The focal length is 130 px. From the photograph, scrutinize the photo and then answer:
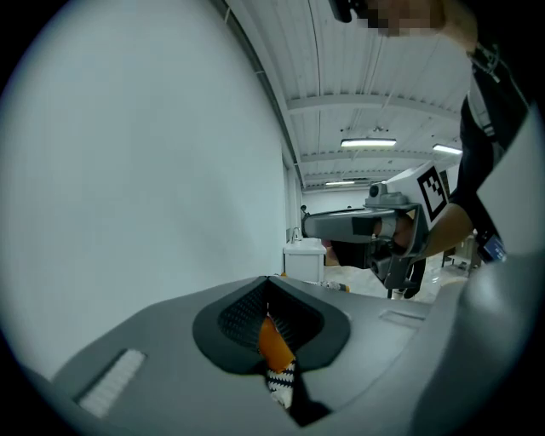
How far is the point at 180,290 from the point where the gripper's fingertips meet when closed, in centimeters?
37.0

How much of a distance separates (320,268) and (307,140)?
259.4 cm

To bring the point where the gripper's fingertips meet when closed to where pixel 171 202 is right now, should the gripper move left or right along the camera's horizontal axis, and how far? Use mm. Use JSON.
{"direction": "left", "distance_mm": 288}

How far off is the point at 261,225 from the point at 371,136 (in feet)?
10.14

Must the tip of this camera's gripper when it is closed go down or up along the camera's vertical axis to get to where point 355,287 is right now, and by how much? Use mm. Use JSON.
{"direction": "down", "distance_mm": 1411}

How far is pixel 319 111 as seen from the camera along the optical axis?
1.67 meters

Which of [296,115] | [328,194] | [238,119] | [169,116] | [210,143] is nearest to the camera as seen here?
[169,116]

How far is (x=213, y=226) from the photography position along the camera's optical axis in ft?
1.53

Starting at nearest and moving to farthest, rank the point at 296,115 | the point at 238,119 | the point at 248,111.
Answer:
the point at 238,119
the point at 248,111
the point at 296,115

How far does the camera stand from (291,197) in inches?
133.36

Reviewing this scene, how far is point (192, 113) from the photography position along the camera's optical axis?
34.4 cm

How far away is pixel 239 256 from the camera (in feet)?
2.05

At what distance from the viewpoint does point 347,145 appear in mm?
2116

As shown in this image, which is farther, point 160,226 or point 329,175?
point 329,175

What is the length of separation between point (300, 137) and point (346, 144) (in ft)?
3.13

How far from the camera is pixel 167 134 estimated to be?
27.1 centimetres

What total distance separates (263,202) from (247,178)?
283 millimetres

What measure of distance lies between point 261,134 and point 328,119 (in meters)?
1.69

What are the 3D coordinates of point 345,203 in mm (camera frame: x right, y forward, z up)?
(3354, 5389, 674)

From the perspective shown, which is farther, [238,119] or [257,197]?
[257,197]

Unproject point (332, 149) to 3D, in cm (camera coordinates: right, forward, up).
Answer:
(155.8, 289.8, 176.2)

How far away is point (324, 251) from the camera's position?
1406 mm

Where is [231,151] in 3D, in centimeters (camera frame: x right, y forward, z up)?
(-20.6, 59.3, 33.9)

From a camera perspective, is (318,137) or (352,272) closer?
(318,137)

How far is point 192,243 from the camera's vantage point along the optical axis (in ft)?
1.20

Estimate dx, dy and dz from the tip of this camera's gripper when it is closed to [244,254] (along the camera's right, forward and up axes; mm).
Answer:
(-155, 566, -145)

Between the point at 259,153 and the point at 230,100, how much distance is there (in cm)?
45.2
